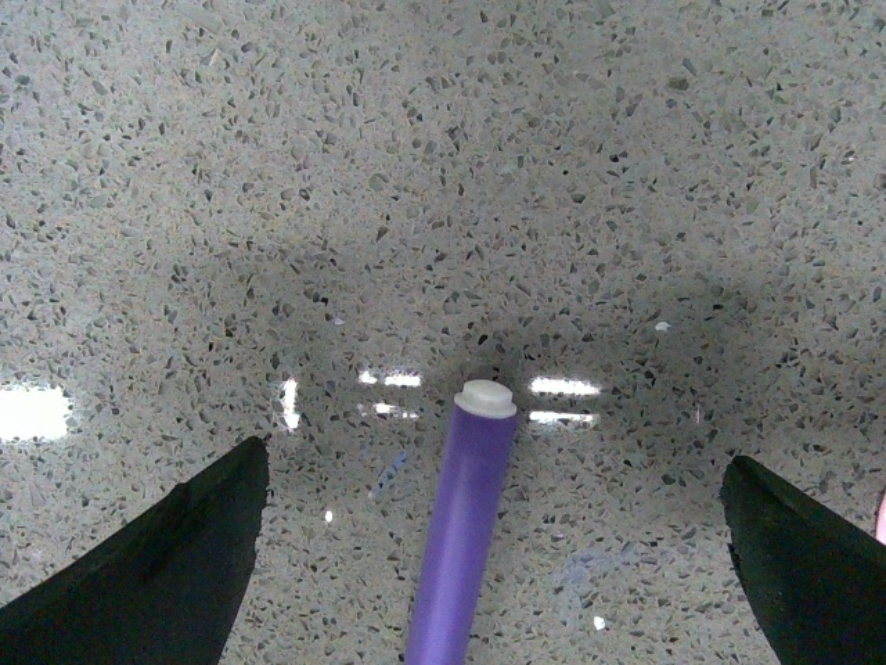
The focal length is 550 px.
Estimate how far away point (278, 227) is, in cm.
12.9
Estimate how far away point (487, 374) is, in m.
0.132
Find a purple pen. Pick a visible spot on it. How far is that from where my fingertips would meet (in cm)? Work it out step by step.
Where the fingertips would meet: pixel (491, 457), depth: about 10.2 cm
Purple pen: pixel (464, 527), depth: about 12.7 cm
Forward = object depth - fingertip depth = 12.7 - 10.2 = 2.5 cm
Right of the fingertips: about -0.4 cm
Down from the fingertips: about 2.1 cm
Distance = sqrt(forward^2 + right^2 + down^2) = sqrt(2.5^2 + (-0.4)^2 + 2.1^2) = 3.3 cm
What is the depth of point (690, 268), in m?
0.127
